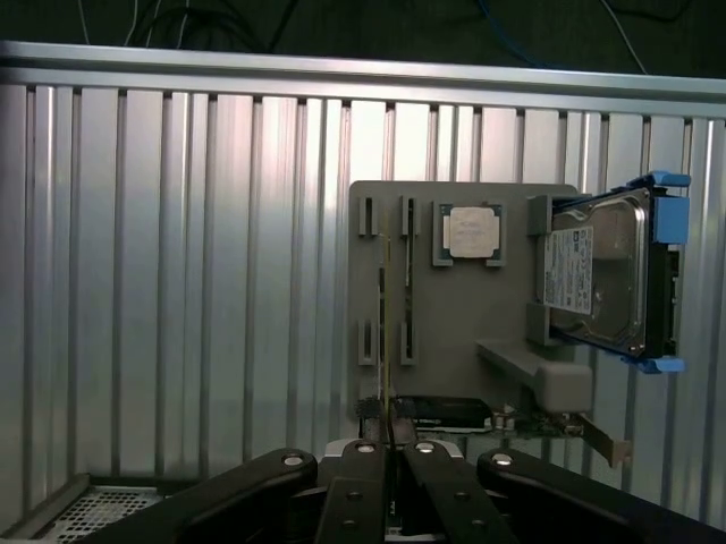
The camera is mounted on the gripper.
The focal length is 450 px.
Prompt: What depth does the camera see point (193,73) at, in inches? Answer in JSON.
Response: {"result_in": 15.7}

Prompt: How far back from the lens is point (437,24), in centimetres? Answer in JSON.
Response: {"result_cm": 125.9}

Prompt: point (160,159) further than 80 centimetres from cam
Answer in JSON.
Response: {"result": false}

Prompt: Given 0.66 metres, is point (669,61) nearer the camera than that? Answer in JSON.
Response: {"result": false}

